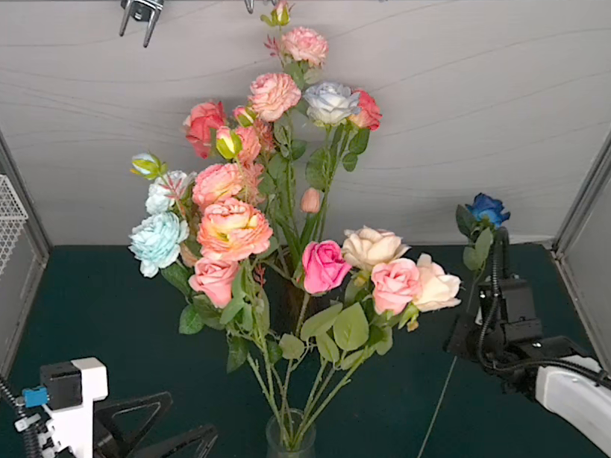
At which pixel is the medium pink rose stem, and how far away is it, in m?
(222, 306), 0.597 m
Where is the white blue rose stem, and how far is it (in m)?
(329, 104), 0.774 m
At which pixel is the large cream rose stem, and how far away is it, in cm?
(439, 291), 61.6 cm
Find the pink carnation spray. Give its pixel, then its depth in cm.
(256, 137), 80.2 cm
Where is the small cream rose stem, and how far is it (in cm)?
(365, 246), 64.9 cm
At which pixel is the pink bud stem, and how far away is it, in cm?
(310, 202), 90.3 cm
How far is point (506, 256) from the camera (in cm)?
77.1
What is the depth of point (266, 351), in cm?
66.3
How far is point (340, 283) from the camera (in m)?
0.599
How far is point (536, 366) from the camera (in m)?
0.624
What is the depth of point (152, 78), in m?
0.973
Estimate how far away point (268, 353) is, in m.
0.663
